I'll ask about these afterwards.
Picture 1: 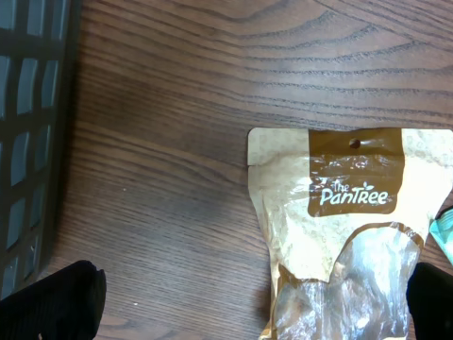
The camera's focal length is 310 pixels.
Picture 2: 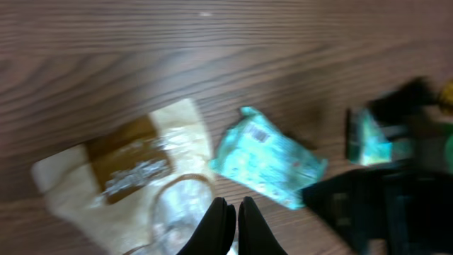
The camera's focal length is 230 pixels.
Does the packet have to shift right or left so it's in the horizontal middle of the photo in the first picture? left
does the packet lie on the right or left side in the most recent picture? left
